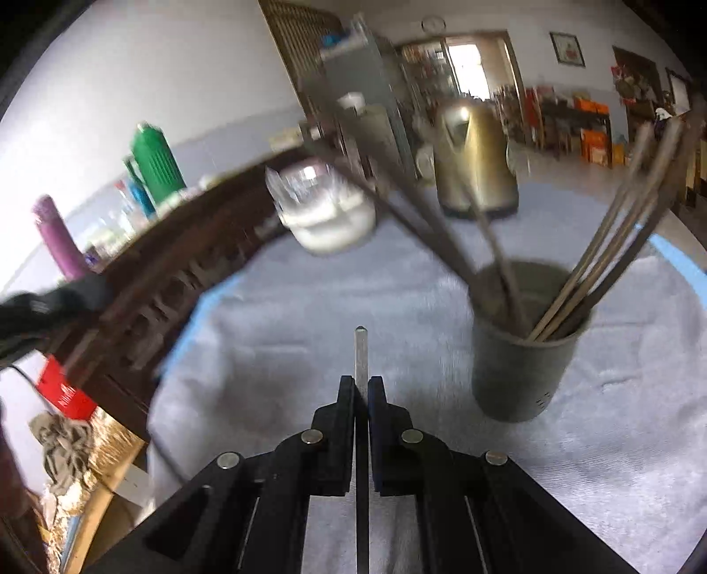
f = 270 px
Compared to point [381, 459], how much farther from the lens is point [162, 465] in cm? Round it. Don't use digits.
Sixteen centimetres.
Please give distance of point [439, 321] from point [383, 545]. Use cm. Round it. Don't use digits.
Twenty-two centimetres.
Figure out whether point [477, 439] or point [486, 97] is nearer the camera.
Point [477, 439].
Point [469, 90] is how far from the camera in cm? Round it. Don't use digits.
Three hundred one centimetres.
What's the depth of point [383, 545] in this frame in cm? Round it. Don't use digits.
Fourteen centimetres.
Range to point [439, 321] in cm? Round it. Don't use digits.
Twenty-eight centimetres.
